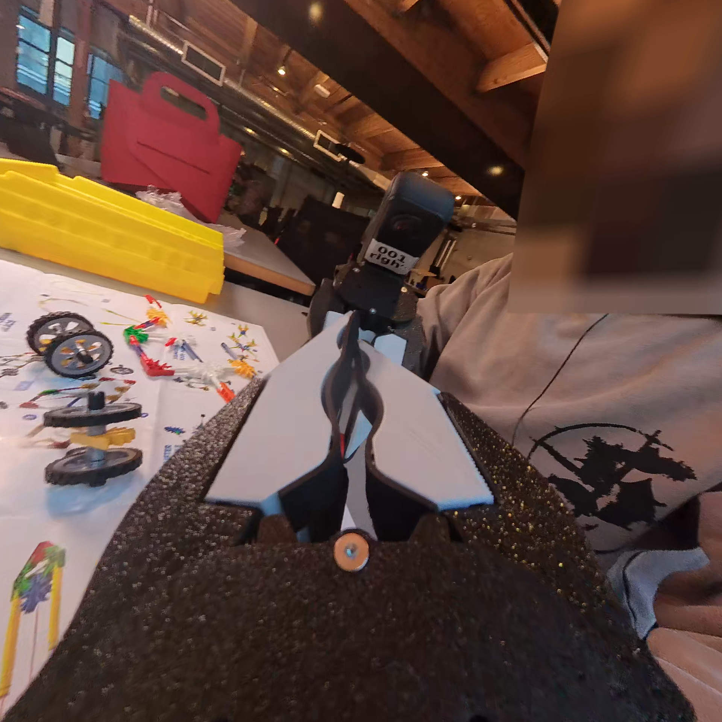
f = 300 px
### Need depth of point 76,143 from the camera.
3405mm.

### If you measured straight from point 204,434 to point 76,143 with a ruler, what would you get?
5204mm.

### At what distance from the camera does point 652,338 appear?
275mm.

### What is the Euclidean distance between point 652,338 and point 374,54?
4489mm.

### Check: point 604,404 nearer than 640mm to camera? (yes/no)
Yes.

